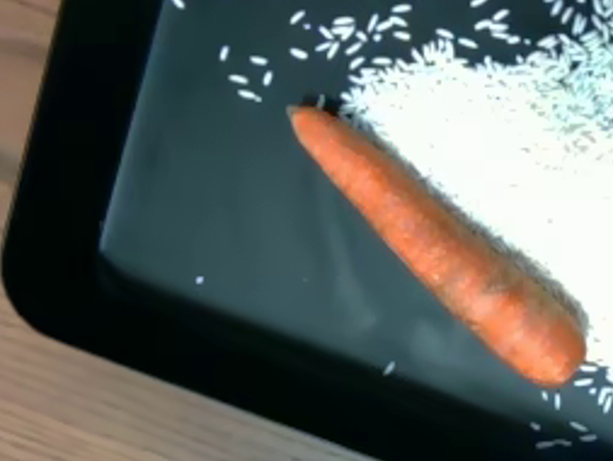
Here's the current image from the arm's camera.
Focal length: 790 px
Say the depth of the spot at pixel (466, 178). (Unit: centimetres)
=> Its depth is about 28.2 cm.
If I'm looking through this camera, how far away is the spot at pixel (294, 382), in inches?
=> Its depth is about 12.0 in.
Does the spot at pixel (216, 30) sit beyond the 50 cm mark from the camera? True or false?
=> false
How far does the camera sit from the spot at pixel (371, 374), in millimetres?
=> 300 mm, roughly.
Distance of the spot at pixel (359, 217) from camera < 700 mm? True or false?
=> true
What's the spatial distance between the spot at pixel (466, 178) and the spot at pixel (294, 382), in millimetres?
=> Estimated: 101 mm.
